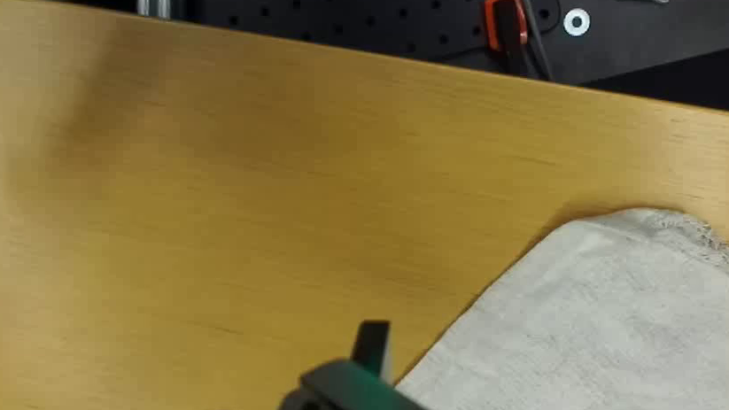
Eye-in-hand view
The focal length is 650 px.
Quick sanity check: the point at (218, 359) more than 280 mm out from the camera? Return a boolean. true
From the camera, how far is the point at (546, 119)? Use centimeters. The point at (546, 119) sits about 40.8 cm away.
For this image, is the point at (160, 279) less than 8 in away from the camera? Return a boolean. false
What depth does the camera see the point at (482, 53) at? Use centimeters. Roughly 48.8 cm.
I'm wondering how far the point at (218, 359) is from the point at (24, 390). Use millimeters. About 153 mm apart.
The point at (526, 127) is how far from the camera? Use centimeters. 41.1 cm from the camera.
